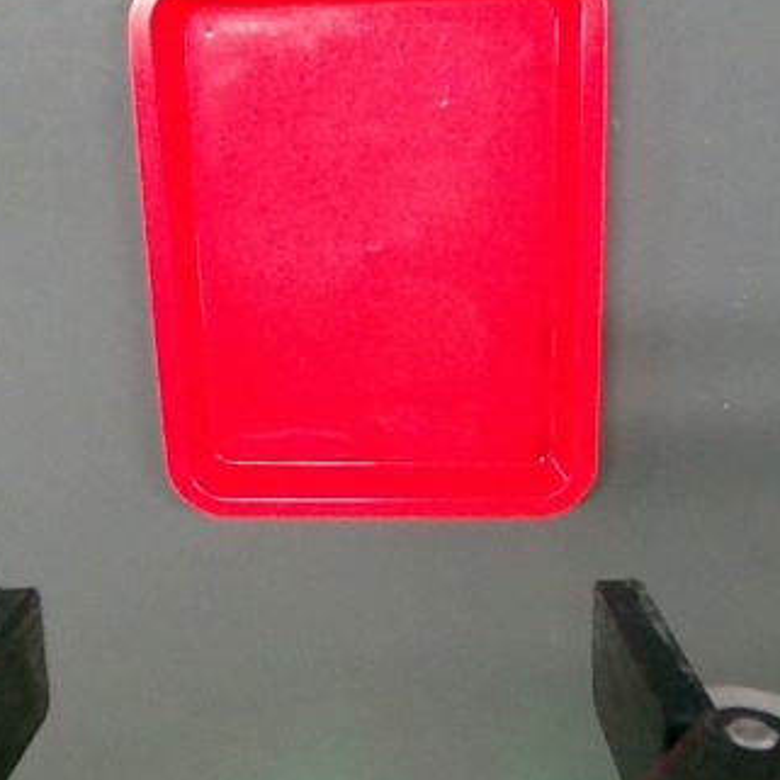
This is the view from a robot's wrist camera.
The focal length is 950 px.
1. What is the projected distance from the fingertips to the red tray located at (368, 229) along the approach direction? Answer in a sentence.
The axial distance from the jaws to the red tray located at (368, 229) is 41.0 centimeters.
